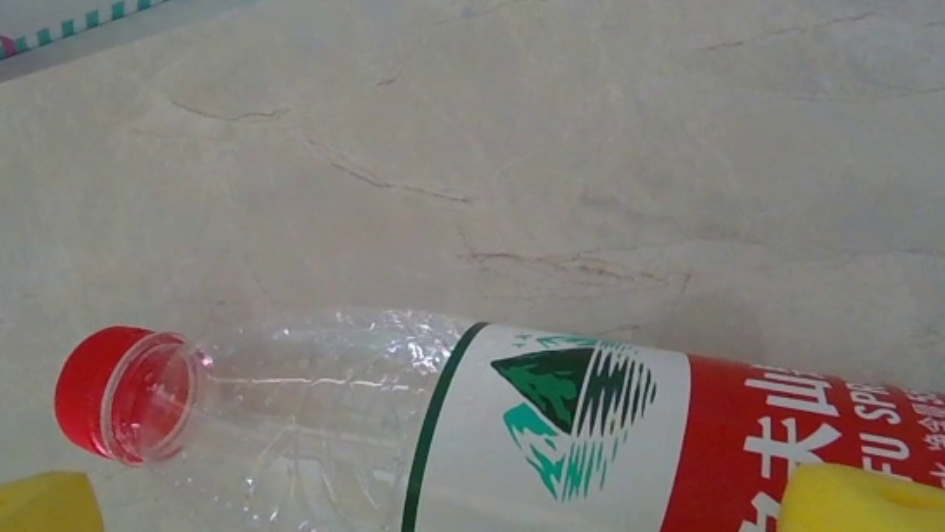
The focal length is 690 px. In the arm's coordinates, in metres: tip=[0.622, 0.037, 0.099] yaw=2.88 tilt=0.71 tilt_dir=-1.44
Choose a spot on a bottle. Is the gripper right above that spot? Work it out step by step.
Bottle: at (492, 492)
Spot straight below the gripper: (473, 486)
Gap right in the image ~ 0.003 m
Gap up in the image ~ -0.001 m
Image right, in the arm's axes = (cos(yaw), sin(yaw)) = (cos(2.88), sin(2.88)) = (-0.966, 0.259)
Image up, in the arm's axes = (-sin(yaw), cos(yaw)) = (-0.259, -0.966)
Move = gap right * image right + gap up * image up = 0.003 * (-0.966, 0.259) + (-0.001) * (-0.259, -0.966) = (-0.003, 0.002) m
New position = tip + move = (0.622, 0.037) + (-0.003, 0.002) = (0.619, 0.039) m
Distance to move = sqrt((-0.003)**2 + 0.002**2) = 0.004 m
Lined up (within 0.02 m)? 0.004 < 0.02, so yes
